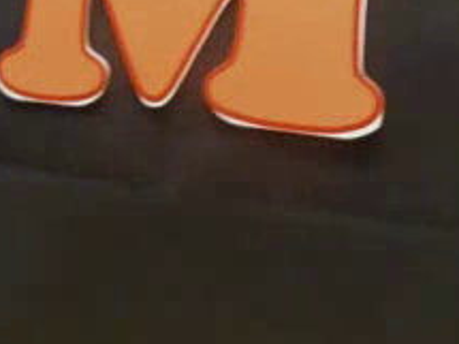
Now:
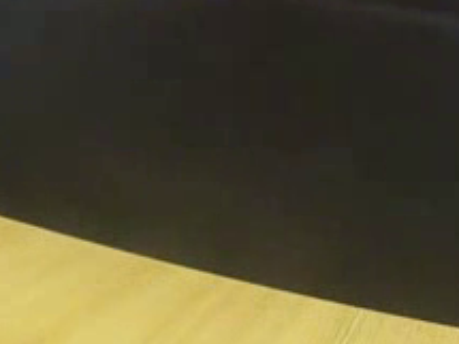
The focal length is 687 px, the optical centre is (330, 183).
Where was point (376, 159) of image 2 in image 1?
[305, 333]
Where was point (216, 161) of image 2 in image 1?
[161, 336]
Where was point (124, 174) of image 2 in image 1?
out of view
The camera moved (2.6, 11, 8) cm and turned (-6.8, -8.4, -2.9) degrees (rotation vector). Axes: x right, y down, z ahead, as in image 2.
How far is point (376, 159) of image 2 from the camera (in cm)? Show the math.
In image 1: (305, 333)
Lens distortion: too large to triangulate
Depth ≈ 58.0 cm
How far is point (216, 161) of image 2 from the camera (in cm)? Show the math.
In image 1: (161, 336)
Lens distortion: too large to triangulate
Depth ≈ 62.2 cm
